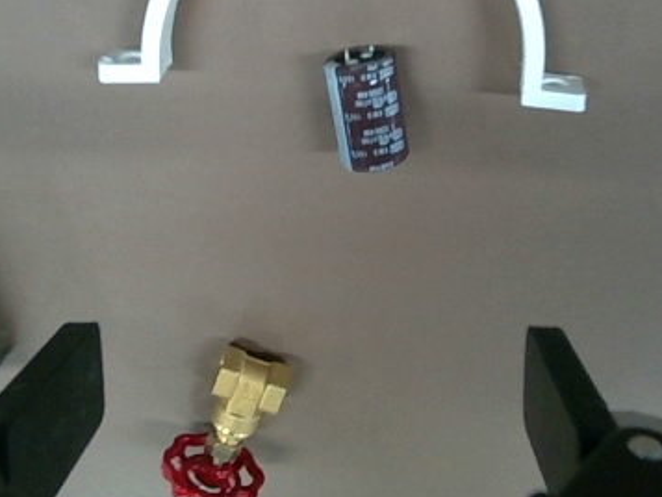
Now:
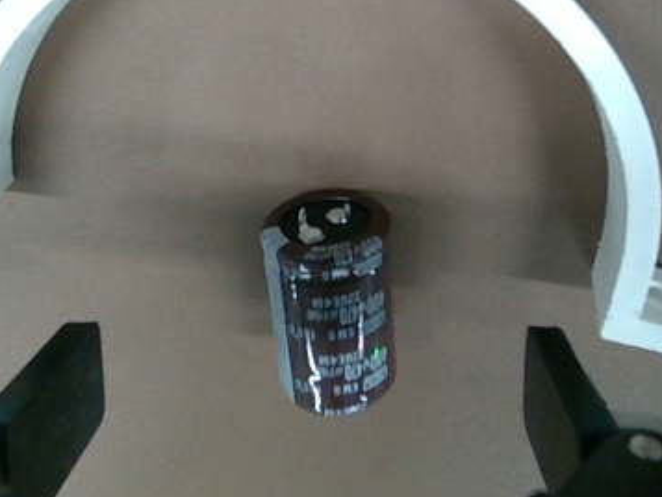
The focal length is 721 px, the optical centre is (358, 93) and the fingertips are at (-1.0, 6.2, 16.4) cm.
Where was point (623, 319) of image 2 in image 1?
[531, 91]
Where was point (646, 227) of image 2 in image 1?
[536, 38]
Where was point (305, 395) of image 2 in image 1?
[357, 160]
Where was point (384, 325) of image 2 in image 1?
[399, 112]
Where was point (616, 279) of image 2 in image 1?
[522, 68]
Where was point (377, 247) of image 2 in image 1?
[390, 62]
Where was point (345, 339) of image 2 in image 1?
[377, 118]
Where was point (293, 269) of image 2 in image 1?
[345, 77]
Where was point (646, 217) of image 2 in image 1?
[532, 29]
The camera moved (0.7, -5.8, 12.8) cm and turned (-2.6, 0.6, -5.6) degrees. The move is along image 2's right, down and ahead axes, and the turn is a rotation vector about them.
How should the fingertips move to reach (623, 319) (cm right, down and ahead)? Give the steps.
Match in image 1: (531, 91)
Lens distortion: small
Without the rotation = (531, 91) rotated by (2.6, -0.6, 5.6) degrees = (524, 75)
Parallax in y = 75 - 319 = -244 px
Pixels from centre = 75 - 93 = -18 px
Depth = (focal length * move down - pixels from centre * move ahead) / parallax = (721 * (-5.8) - (-18) * 12.8) / (-244) = (-4181.8 - (-230.4)) / (-244) = -3951.4 / (-244) = 16.2 cm
Right of the camera = (x - centre x) * depth / focal length = (623 - 358) * 16.2 / 721 = 6.0 cm
Down from the camera = (y - centre y) * depth / focal length = (319 - 93) * 16.2 / 721 = 5.1 cm
From the fingertips = (right, down, depth) - fingertips = (6.0, 5.1, 16.2) - (-1.0, 6.2, 16.4) = (7.0, -1.1, -0.2) cm
Is that point where the fingertips would close? no
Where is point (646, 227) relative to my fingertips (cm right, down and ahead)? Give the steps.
Match in image 1: (536, 38)
Lens distortion: small
Without the rotation = (536, 38) rotated by (2.6, -0.6, 5.6) degrees = (535, 23)
Parallax in y = 23 - 227 = -204 px
Pixels from centre = 23 - 93 = -70 px
Depth = (focal length * move down - pixels from centre * move ahead) / parallax = (721 * (-5.8) - (-70) * 12.8) / (-204) = (-4181.8 - (-896)) / (-204) = -3285.8 / (-204) = 16.1 cm
Right of the camera = (x - centre x) * depth / focal length = (646 - 358) * 16.1 / 721 = 6.4 cm
Down from the camera = (y - centre y) * depth / focal length = (227 - 93) * 16.1 / 721 = 3.0 cm
From the fingertips = (right, down, depth) - fingertips = (6.4, 3.0, 16.1) - (-1.0, 6.2, 16.4) = (7.4, -3.2, -0.3) cm
Is that point where the fingertips would close? no
